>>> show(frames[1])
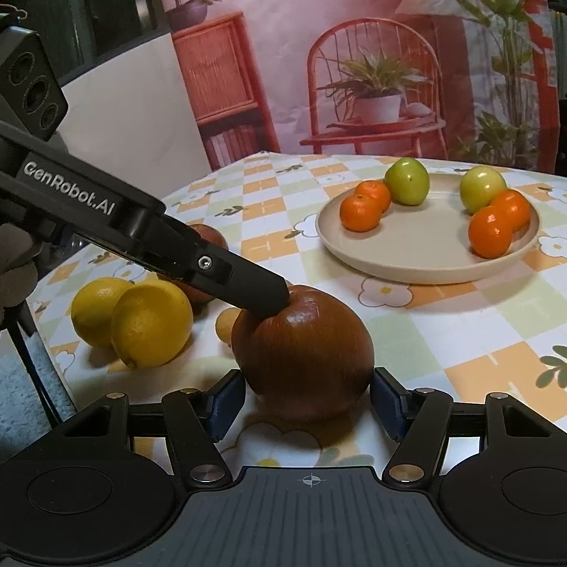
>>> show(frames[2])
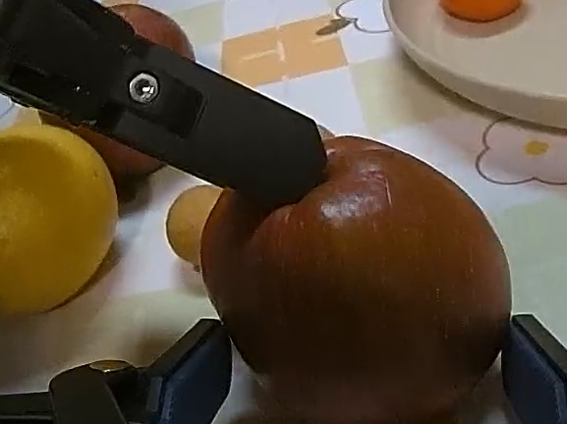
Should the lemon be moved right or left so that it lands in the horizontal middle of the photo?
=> right
